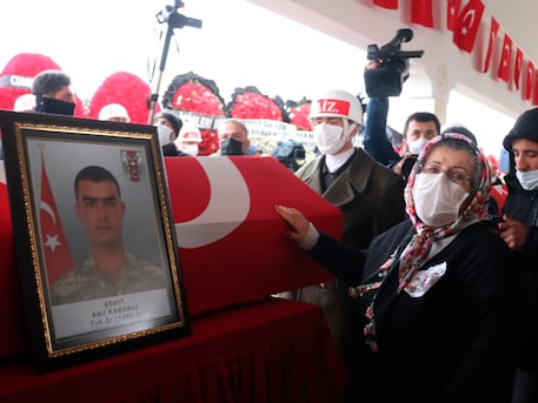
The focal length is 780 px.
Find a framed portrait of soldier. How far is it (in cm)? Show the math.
Position in the image: (91, 235)
Endpoints: (65, 118), (117, 350)
Size in pixels = √((117 - 65)² + (350 - 118)²) = 238 px
Real size ≈ 52.5 cm
Depth = focal length × real size / size in pixels = 780 × 52.5 / 238 = 172.1 cm
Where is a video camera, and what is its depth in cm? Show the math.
Position in the image: (390, 66)
Endpoints: (373, 95), (407, 29)
Size in pixels = √((407 - 373)² + (95 - 29)²) = 74 px
Real size ≈ 34.7 cm
Depth = focal length × real size / size in pixels = 780 × 34.7 / 74 = 365.8 cm
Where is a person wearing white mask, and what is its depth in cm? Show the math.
Position in the image: (351, 196)
Endpoints: (346, 93), (346, 358)
Size in pixels = 358 - 93 = 265 px
Real size ≈ 100.2 cm
Depth = focal length × real size / size in pixels = 780 × 100.2 / 265 = 294.9 cm
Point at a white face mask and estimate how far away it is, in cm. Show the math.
Position in the image: (437, 199)
Endpoints: (418, 174), (453, 221)
Size in pixels = √((453 - 418)² + (221 - 174)²) = 59 px
Real size ≈ 17.0 cm
Depth = focal length × real size / size in pixels = 780 × 17.0 / 59 = 224.7 cm
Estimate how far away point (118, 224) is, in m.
1.75
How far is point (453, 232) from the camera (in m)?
2.25
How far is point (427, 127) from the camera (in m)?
4.01
